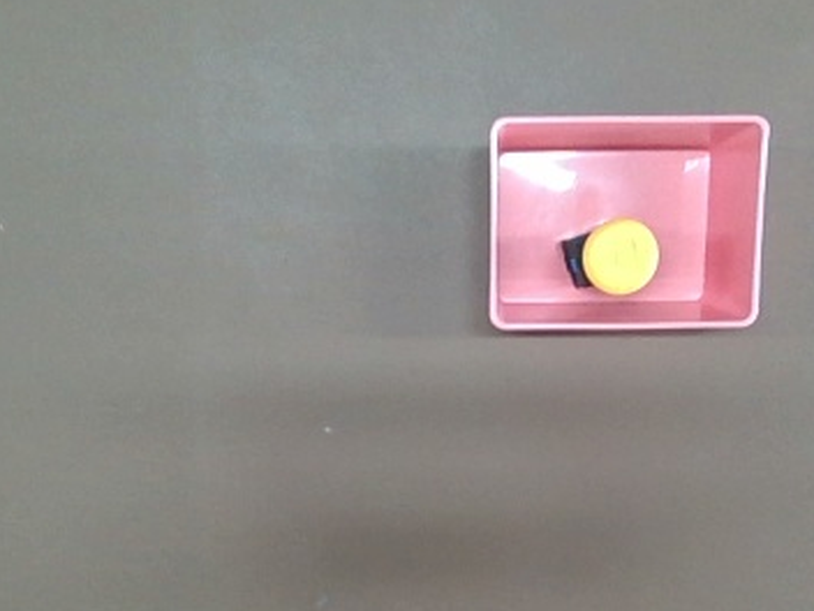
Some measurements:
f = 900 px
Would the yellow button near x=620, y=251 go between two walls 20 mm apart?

no

